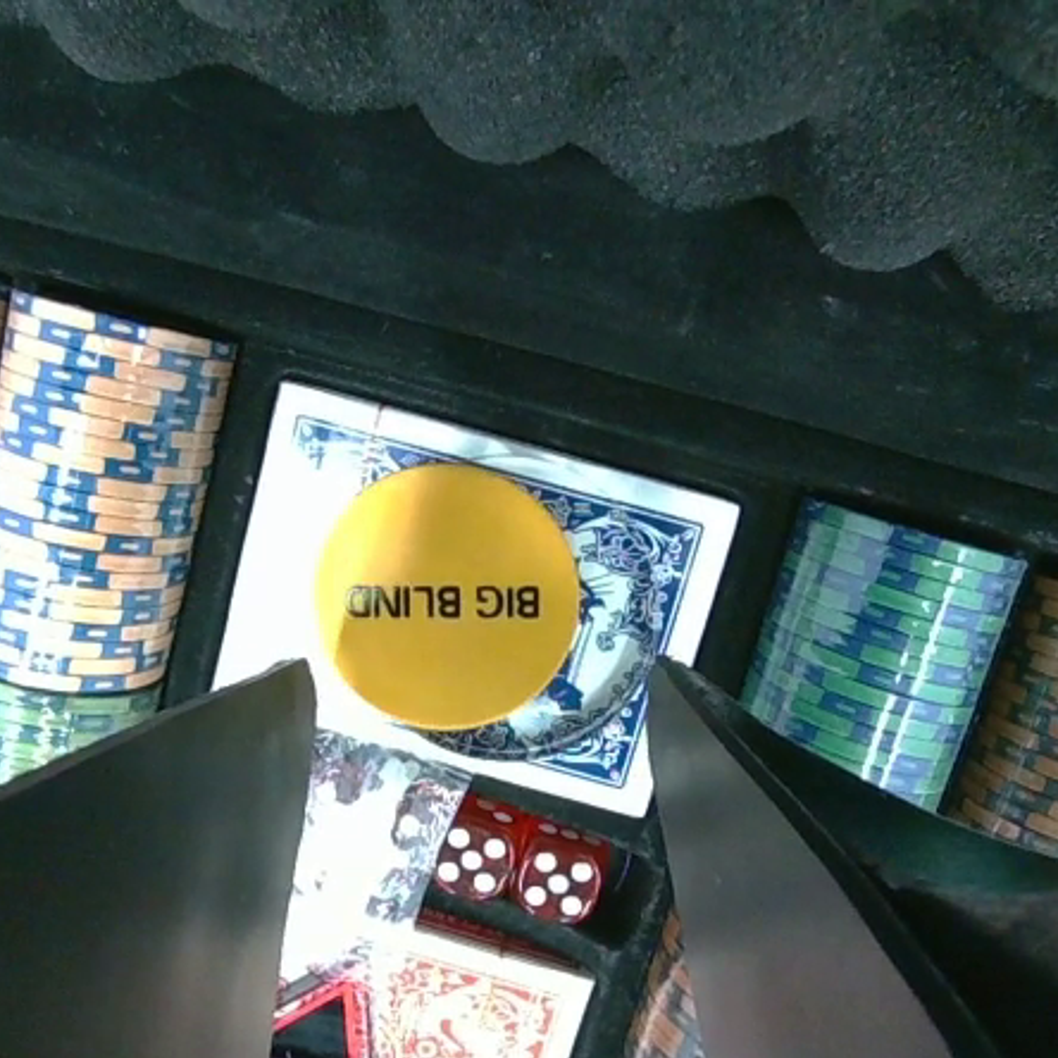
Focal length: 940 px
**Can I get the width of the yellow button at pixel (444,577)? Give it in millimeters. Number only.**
47

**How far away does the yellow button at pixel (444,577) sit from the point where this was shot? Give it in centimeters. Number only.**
16.6

